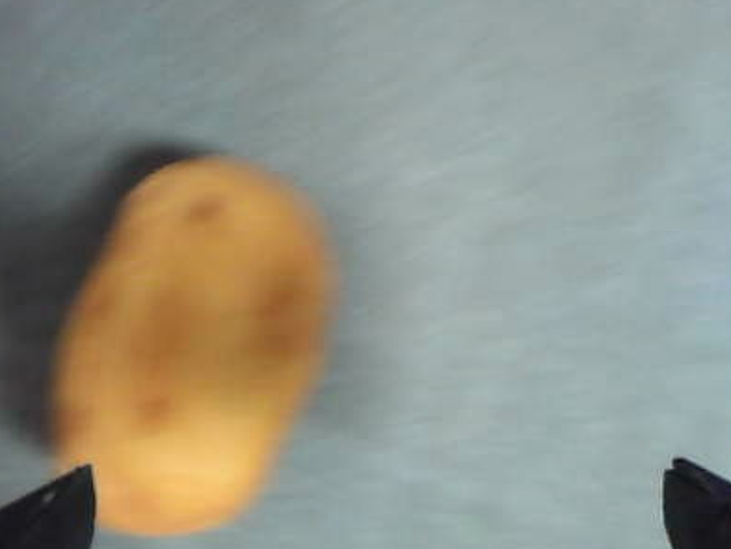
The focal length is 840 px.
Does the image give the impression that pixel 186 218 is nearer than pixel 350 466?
Yes

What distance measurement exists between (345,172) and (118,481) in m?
0.110

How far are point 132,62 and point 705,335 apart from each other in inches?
7.50

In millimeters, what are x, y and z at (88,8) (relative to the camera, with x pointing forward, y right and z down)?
(241, -76, -73)

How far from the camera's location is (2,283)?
233 mm

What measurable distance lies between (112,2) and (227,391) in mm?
122

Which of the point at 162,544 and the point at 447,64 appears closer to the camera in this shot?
the point at 162,544

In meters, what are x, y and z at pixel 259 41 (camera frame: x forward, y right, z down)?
(0.248, -0.030, -0.067)

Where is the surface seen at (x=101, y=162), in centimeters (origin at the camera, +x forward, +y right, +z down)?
(23.9, -7.3, -3.1)

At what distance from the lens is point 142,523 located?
0.627ft

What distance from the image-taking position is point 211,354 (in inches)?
7.38

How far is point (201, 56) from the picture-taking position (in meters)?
0.245

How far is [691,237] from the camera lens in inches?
10.46

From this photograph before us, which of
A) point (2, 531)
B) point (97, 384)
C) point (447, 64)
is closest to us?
point (2, 531)

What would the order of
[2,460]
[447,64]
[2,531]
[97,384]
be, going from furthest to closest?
[447,64], [2,460], [97,384], [2,531]

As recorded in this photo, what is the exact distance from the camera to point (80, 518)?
12.1cm

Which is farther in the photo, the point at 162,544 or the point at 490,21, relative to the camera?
the point at 490,21

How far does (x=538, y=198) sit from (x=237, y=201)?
101 mm

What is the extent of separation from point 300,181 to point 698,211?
0.126 metres

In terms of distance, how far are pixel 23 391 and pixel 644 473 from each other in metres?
0.185

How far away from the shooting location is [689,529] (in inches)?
4.76

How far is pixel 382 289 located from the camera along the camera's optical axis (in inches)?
9.81

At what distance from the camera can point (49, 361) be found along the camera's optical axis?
0.234m
